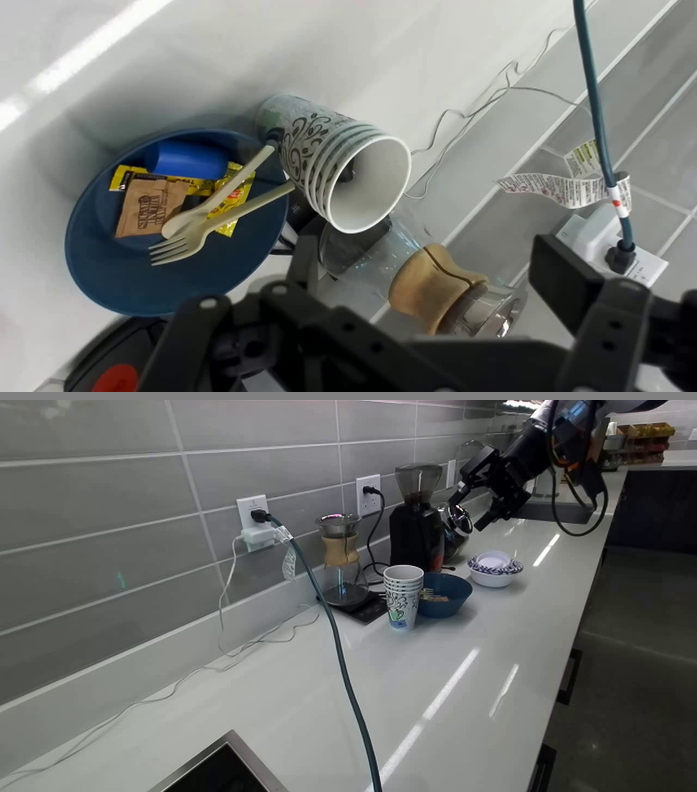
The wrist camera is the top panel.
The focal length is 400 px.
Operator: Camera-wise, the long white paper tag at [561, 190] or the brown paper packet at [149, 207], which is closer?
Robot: the brown paper packet
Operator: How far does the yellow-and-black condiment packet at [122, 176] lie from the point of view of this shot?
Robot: 32.3 cm
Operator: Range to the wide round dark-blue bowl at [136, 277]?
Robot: 34.8 cm
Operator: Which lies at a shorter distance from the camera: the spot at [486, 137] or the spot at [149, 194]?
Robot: the spot at [149, 194]
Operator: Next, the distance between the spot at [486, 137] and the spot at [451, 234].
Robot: 17.5 cm
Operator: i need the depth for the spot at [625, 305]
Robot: 10.4 cm
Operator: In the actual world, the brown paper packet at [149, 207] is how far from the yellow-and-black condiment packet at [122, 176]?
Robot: 3.6 cm
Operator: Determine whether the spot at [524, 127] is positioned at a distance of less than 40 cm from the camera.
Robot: nope
